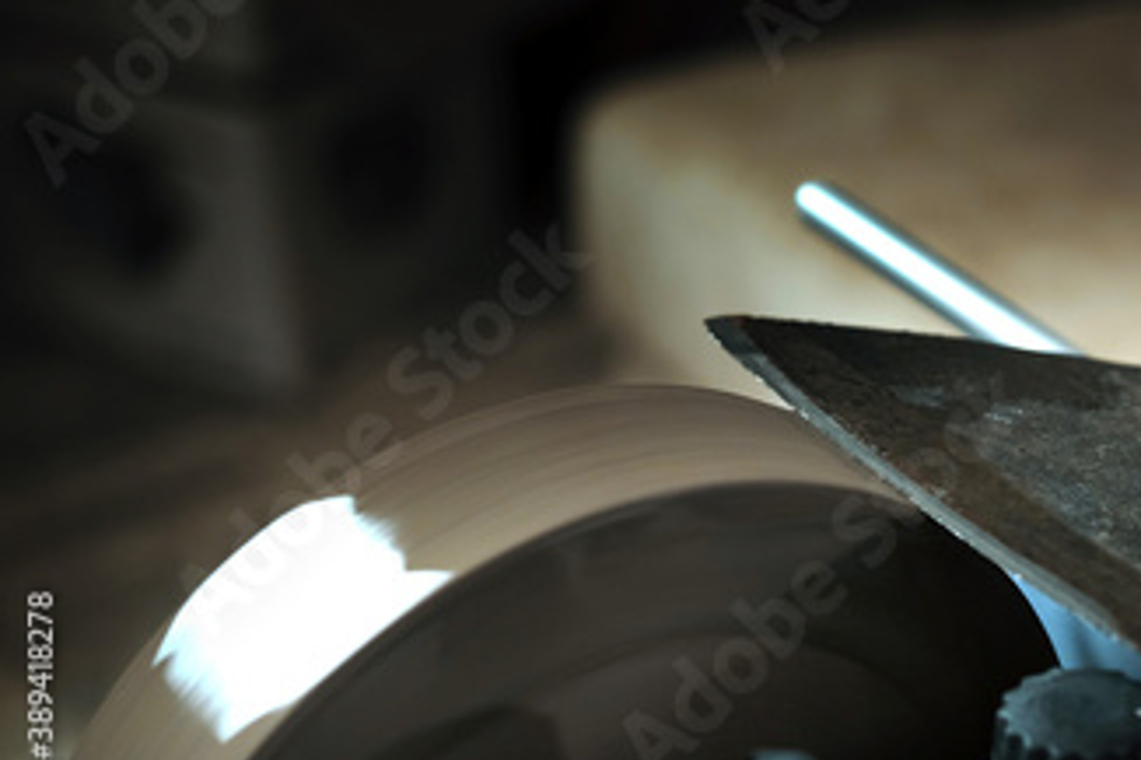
Is the metal rod @ 922,271 nearer to the camera than the black plastic knob @ 1079,740, or the other way round?
a) the metal rod b) the black plastic knob
=> b
Estimate the camera's range to the surface at 519,747.
a) 52.0 centimetres b) 96.3 centimetres
=> a
Guess how far the surface at 519,614 is from the lens.
a) 51.3 centimetres b) 11.2 centimetres c) 23.9 centimetres
=> a
Determine the additional camera distance of the surface at 5,625 over the surface at 631,751.
a) 55.1 centimetres b) 27.5 centimetres c) 38.9 centimetres
=> c
Between the metal rod @ 922,271 and the black plastic knob @ 1079,740, how far is it?
a) 22.8 centimetres b) 11.8 centimetres
=> a
